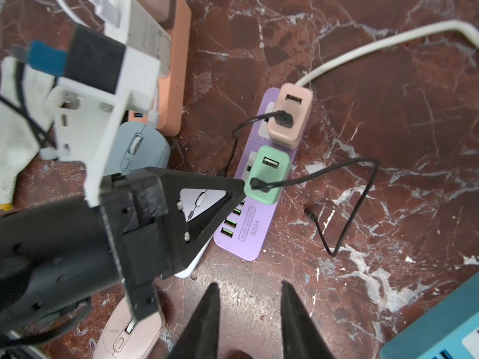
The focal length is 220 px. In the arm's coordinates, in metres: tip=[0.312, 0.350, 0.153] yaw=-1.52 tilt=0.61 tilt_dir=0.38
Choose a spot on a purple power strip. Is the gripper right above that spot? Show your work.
Purple power strip: at (254, 218)
Where the gripper would land: (278, 234)
Offset right in the image ≈ -0.020 m
Offset up in the image ≈ 0.018 m
Image right, in the arm's axes = (cos(yaw), sin(yaw)) = (cos(-1.52), sin(-1.52)) = (0.051, -0.999)
Image up, in the arm's axes = (-sin(yaw), cos(yaw)) = (0.999, 0.051)
Move = offset right × image right + offset up × image up = -0.020 × (0.051, -0.999) + 0.018 × (0.999, 0.051) = (0.017, 0.021) m
Target = tip + move = (0.312, 0.350) + (0.017, 0.021) = (0.329, 0.371) m
Distance to move = √(0.017² + 0.021²) = 0.027 m
Lined up (within 0.02 m)? 0.027 ≥ 0.02, so no
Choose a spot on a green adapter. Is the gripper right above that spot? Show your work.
Green adapter: at (269, 169)
Where the gripper would land: (278, 234)
Offset right in the image ≈ 0.001 m
Offset up in the image ≈ 0.057 m
Image right, in the arm's axes = (cos(yaw), sin(yaw)) = (cos(-1.52), sin(-1.52)) = (0.051, -0.999)
Image up, in the arm's axes = (-sin(yaw), cos(yaw)) = (0.999, 0.051)
Move = offset right × image right + offset up × image up = 0.001 × (0.051, -0.999) + 0.057 × (0.999, 0.051) = (0.057, 0.002) m
Target = tip + move = (0.312, 0.350) + (0.057, 0.002) = (0.369, 0.352) m
Distance to move = √(0.057² + 0.002²) = 0.057 m
Lined up (within 0.02 m)? 0.057 ≥ 0.02, so no
